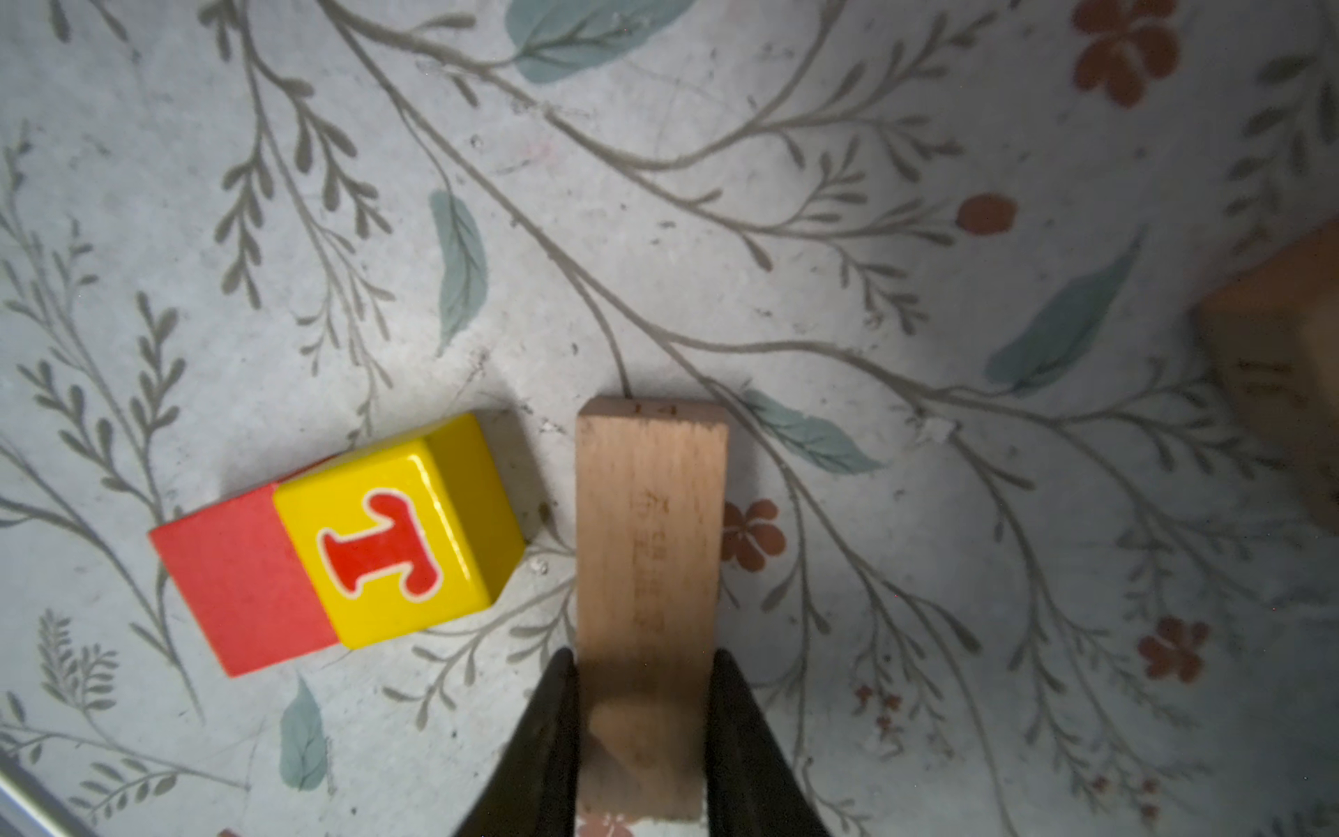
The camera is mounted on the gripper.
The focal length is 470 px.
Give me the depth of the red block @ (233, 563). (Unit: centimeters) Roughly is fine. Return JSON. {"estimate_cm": 8}
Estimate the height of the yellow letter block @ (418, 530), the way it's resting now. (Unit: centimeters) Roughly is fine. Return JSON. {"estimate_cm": 2}
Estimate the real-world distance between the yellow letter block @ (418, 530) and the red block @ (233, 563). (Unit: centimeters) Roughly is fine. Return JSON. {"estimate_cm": 4}
